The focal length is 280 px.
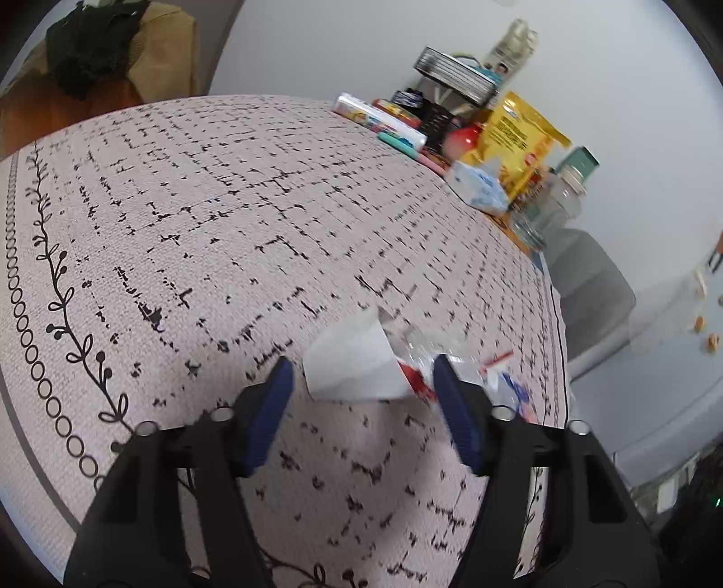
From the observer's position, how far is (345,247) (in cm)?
22.5

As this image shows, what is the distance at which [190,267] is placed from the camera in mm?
143

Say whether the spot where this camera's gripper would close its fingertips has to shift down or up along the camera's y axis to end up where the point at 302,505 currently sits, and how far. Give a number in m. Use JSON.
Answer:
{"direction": "down", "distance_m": 0.063}

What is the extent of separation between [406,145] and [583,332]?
68.0 cm

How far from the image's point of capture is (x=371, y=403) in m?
0.149

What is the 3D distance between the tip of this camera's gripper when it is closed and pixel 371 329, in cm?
1.7

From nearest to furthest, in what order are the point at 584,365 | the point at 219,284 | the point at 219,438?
the point at 219,438, the point at 219,284, the point at 584,365

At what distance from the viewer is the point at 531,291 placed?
39.6 centimetres

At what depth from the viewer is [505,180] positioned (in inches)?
23.69

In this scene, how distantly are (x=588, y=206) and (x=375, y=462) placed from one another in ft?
3.546

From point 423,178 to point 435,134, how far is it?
39.9 centimetres

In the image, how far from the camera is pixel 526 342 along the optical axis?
0.285m

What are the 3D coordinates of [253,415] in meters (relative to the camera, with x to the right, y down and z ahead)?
(-0.033, 0.038, 0.073)

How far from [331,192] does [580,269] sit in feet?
2.954

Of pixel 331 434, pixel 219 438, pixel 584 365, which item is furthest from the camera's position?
pixel 584 365

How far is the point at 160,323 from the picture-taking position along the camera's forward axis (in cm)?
11.5

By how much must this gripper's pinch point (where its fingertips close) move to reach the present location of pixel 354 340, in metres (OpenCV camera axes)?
(-0.003, -0.010, 0.002)

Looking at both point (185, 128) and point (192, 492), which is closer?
point (192, 492)

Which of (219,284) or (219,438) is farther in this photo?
(219,284)

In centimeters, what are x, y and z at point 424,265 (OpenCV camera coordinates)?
(6.1, -2.4, 26.6)

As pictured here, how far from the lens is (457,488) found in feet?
0.436

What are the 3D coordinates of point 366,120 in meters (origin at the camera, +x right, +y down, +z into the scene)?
(0.010, -0.340, 0.484)

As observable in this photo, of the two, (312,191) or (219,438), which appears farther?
(312,191)

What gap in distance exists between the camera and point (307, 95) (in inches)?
40.40

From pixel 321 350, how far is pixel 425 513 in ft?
0.369

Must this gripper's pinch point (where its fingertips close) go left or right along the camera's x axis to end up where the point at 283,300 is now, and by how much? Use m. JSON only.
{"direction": "left", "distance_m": 0.047}
